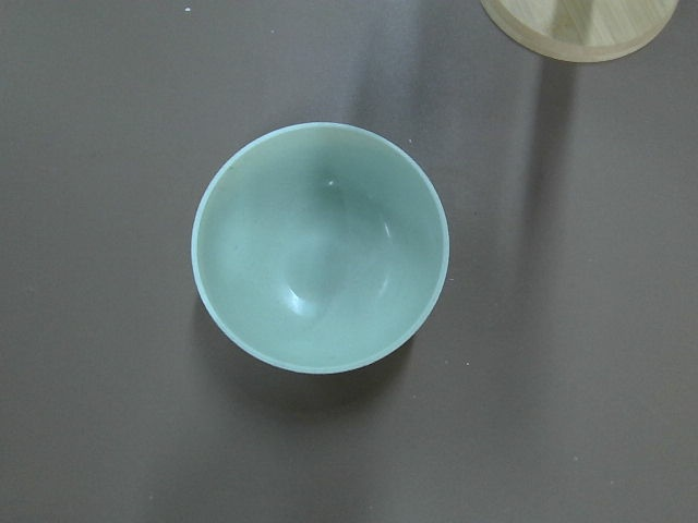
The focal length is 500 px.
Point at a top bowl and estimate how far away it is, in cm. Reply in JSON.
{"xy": [321, 234], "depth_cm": 31.8}
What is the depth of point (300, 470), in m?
0.295
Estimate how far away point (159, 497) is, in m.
0.290
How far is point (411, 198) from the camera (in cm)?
28.5
